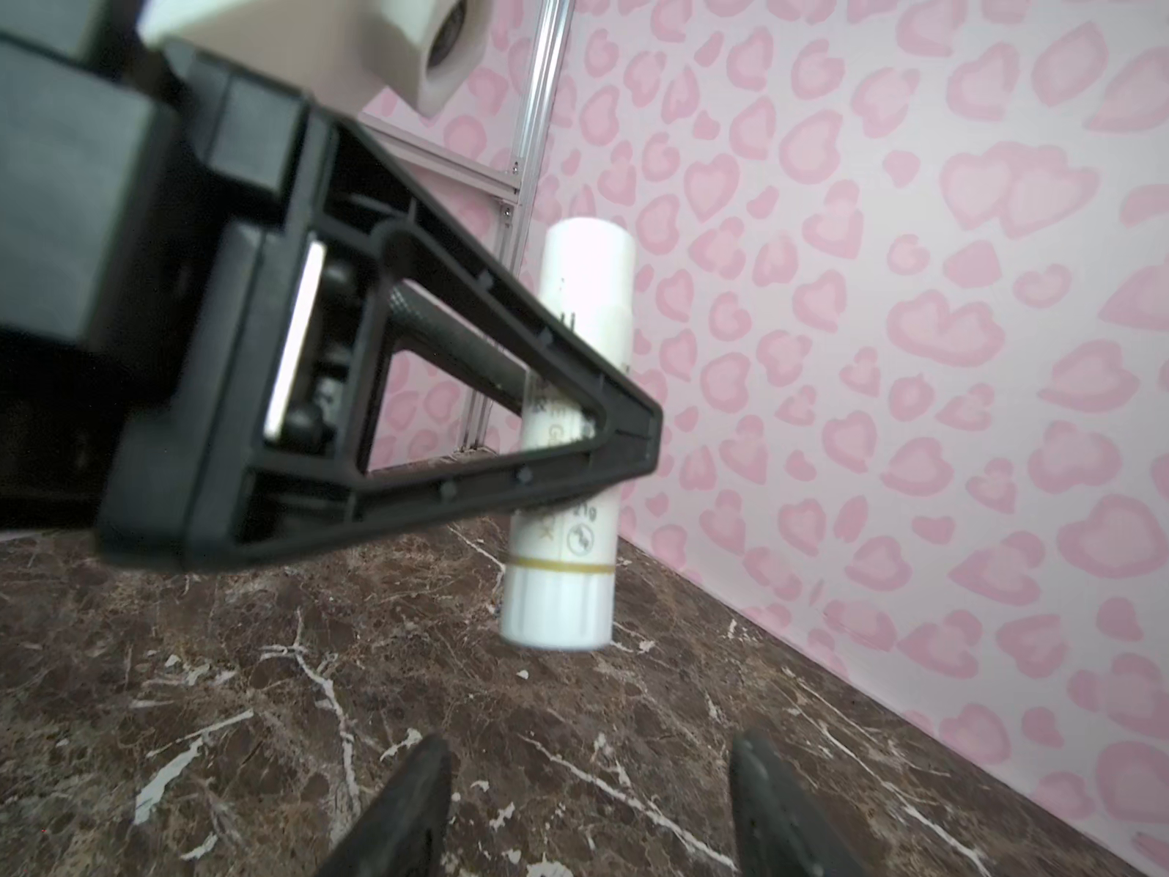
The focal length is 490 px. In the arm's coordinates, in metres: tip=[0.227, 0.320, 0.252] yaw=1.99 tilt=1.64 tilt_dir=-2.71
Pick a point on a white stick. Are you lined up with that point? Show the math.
White stick: pixel (559, 594)
Going straight down, the gripper lands: below the image
Error right in the image ≈ -0.008 m
Error up in the image ≈ 0.014 m
Image right, in the arm's axes = (cos(yaw), sin(yaw)) = (cos(1.99), sin(1.99)) = (-0.407, 0.913)
Image up, in the arm's axes = (-sin(yaw), cos(yaw)) = (-0.913, -0.407)
Move = error right × image right + error up × image up = -0.008 × (-0.407, 0.913) + 0.014 × (-0.913, -0.407) = (-0.010, -0.013) m
Goal = tip + move = (0.227, 0.320) + (-0.010, -0.013) = (0.217, 0.307) m
Distance to move = √((-0.010)² + (-0.013)²) = 0.016 m
Lined up (within 0.02 m)? 0.016 < 0.02, so yes
